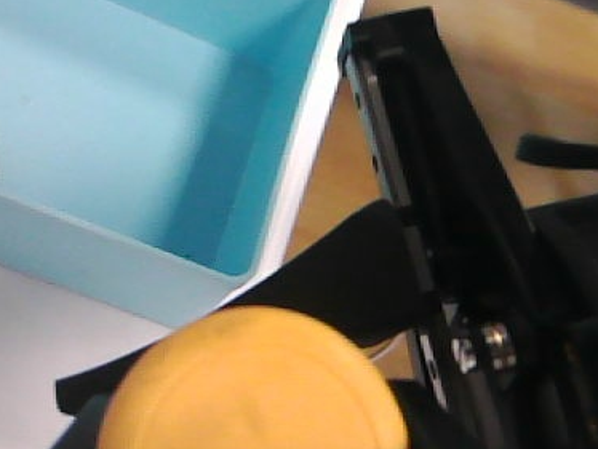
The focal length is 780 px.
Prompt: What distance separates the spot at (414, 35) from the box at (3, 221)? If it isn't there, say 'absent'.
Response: Around 0.28m

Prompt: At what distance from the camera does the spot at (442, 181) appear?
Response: Around 0.18m

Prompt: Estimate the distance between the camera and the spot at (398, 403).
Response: Around 0.10m

